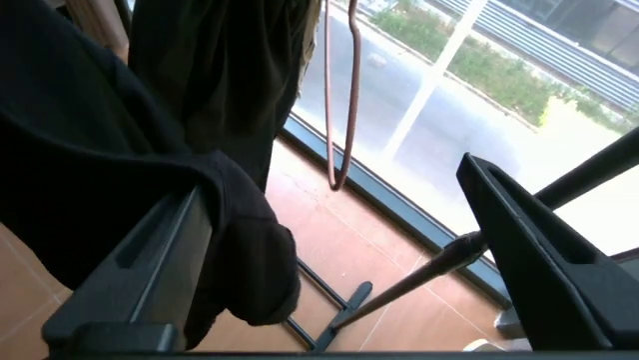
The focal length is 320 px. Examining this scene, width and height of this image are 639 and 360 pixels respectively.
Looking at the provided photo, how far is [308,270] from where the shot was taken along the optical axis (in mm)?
1117

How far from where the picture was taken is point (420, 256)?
4.157 ft

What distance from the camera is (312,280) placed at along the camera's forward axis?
1.123 metres

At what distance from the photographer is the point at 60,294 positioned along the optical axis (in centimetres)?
101.0
